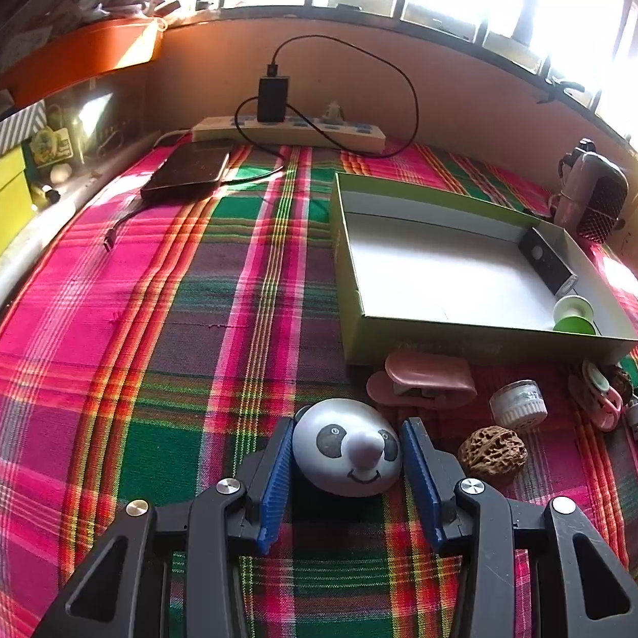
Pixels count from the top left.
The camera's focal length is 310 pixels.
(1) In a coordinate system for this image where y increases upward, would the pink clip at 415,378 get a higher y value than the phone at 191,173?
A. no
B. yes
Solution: A
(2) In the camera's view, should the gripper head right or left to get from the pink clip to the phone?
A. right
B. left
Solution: B
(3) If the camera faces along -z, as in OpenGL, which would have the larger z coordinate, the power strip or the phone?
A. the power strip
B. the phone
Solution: B
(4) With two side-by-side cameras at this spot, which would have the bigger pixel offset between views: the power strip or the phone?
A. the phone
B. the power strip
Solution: A
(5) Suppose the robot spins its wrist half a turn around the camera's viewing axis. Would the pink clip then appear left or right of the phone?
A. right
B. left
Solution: B
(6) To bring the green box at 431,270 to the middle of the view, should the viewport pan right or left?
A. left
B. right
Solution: B
